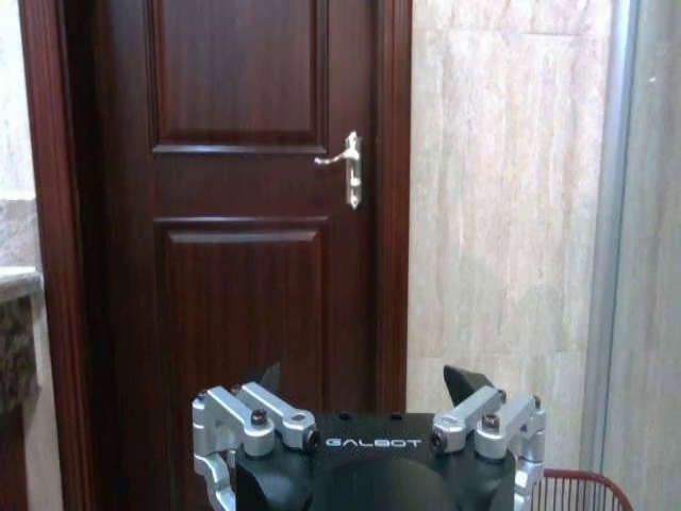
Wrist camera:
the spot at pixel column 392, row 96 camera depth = 30.4 in
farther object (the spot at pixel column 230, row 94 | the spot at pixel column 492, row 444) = The spot at pixel column 230, row 94
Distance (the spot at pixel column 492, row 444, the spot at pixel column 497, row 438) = 0.1 in
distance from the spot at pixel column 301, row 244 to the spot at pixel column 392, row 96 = 13.6 in
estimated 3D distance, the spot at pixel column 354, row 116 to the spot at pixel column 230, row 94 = 12.1 in
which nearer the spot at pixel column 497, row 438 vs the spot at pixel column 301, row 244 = The spot at pixel column 497, row 438
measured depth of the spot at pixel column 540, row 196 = 32.4 in
